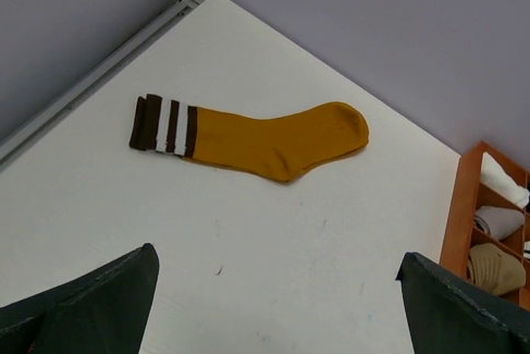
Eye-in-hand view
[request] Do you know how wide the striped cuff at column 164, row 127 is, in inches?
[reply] about 2.6in
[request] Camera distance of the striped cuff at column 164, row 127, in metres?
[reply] about 0.474m
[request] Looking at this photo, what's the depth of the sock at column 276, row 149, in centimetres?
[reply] about 52.6cm
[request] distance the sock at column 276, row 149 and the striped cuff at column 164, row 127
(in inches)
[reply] about 5.3in
